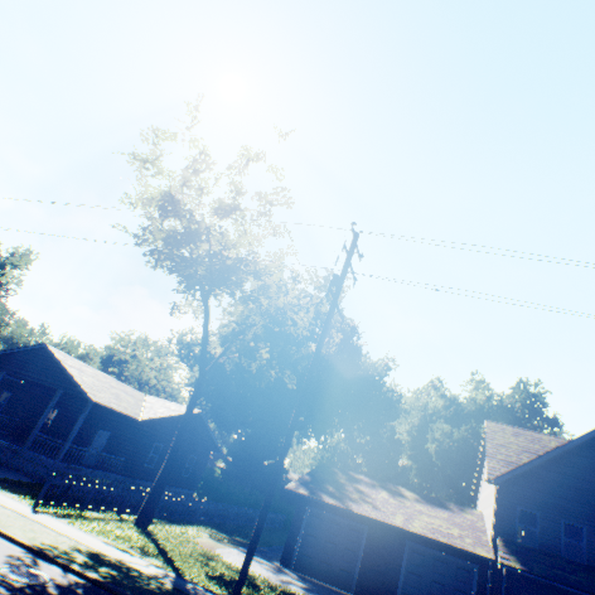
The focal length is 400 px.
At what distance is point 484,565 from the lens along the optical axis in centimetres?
1899

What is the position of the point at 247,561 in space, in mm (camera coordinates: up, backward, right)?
(-6653, -10434, -1169)

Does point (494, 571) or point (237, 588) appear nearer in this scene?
point (237, 588)

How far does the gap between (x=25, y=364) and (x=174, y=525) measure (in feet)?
44.9

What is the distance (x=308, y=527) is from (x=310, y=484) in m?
2.12

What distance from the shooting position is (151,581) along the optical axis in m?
12.0

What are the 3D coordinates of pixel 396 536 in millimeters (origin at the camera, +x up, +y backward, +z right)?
(-12357, -20675, 5221)

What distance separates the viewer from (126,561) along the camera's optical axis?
13.1m

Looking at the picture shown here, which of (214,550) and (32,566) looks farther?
(214,550)

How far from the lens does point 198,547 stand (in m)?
19.2

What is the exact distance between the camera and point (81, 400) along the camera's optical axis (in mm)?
29531

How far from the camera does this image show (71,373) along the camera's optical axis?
24.8m

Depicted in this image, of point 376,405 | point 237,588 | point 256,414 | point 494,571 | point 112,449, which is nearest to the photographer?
point 237,588

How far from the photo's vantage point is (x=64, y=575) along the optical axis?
1077cm

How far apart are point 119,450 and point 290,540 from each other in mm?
12900

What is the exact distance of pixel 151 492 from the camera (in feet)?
65.7

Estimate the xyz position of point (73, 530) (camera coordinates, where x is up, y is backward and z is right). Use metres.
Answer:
(-8.03, -14.83, -7.56)

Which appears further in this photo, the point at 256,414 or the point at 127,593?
the point at 256,414

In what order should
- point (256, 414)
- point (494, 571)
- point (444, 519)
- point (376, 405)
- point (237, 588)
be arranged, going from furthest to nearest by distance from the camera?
1. point (376, 405)
2. point (256, 414)
3. point (444, 519)
4. point (494, 571)
5. point (237, 588)

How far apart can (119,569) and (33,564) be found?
2272 mm

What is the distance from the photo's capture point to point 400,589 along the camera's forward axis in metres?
19.6

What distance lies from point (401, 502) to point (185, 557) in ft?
41.7

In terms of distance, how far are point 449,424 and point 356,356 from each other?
1699 cm
